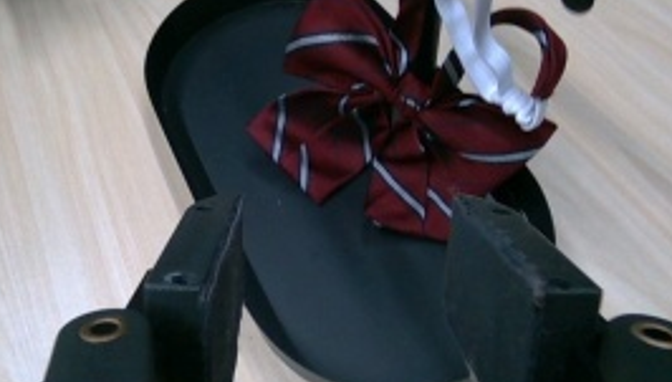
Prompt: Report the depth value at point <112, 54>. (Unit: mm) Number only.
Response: 383

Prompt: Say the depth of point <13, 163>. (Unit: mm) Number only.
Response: 336

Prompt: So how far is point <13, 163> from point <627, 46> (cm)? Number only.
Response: 39.8

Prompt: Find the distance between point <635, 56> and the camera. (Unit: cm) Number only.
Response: 35.6

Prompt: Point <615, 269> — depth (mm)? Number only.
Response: 282

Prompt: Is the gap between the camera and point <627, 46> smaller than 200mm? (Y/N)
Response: N

